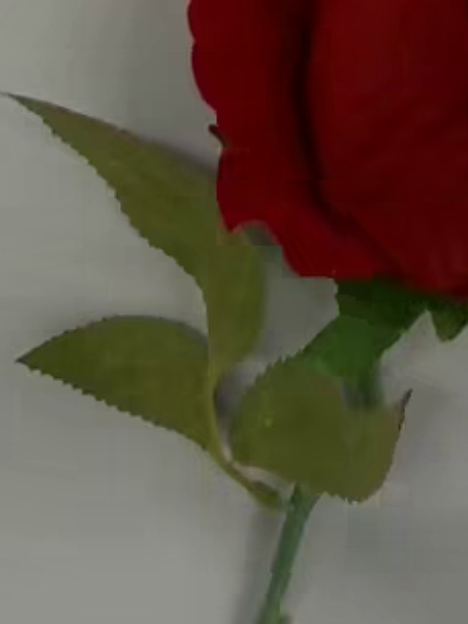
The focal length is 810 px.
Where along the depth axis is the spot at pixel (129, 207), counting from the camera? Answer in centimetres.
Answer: Roughly 17.6cm.
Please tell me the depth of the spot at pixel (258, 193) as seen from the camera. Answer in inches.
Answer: Roughly 4.5in.
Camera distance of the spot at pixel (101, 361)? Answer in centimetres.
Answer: Roughly 20.1cm.
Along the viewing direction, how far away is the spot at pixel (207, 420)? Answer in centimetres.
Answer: Roughly 19.9cm.
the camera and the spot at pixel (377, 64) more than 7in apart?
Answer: No.
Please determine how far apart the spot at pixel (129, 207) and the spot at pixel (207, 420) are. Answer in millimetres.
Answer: Roughly 56mm.
